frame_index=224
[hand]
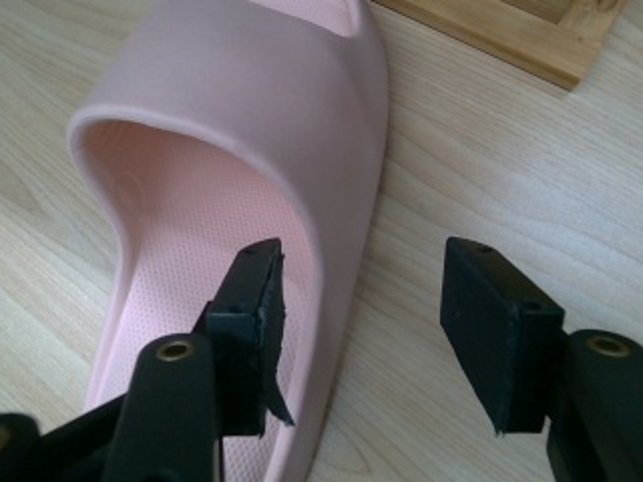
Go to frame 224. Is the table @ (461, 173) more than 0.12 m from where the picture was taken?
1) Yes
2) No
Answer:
1)
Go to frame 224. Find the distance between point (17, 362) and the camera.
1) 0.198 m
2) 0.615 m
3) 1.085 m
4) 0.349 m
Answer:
1)
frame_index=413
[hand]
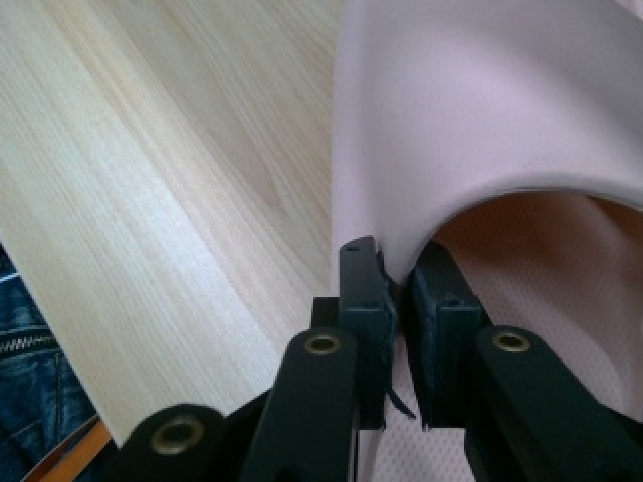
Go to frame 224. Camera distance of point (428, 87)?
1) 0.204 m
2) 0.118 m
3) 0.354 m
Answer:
1)
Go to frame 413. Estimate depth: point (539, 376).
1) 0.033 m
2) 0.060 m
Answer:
2)
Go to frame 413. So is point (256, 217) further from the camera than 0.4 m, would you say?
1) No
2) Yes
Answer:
1)
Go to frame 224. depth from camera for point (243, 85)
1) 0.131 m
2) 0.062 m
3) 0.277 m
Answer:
1)
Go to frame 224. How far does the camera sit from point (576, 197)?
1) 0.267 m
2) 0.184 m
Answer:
2)
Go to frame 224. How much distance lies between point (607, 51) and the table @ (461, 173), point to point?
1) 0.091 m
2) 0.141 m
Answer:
1)
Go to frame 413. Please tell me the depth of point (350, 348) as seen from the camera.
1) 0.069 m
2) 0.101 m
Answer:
1)
